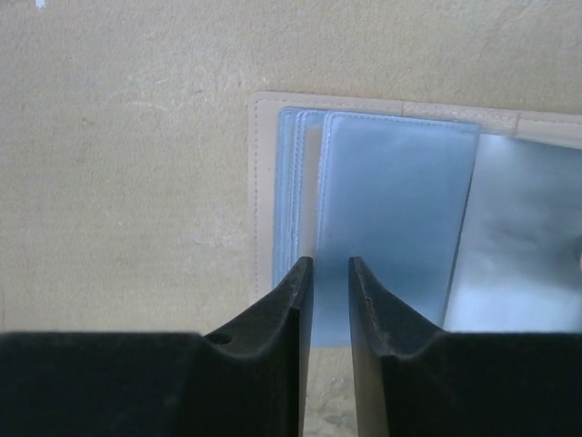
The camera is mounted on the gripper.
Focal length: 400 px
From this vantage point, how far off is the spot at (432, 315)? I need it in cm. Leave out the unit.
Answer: 16.5
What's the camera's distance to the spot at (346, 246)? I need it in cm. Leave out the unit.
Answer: 16.3
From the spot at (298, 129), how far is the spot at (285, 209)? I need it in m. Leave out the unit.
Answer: 0.034
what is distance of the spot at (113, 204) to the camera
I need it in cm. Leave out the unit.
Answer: 18.4
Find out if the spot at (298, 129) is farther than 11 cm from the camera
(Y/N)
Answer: Y
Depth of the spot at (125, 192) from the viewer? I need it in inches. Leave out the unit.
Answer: 7.1
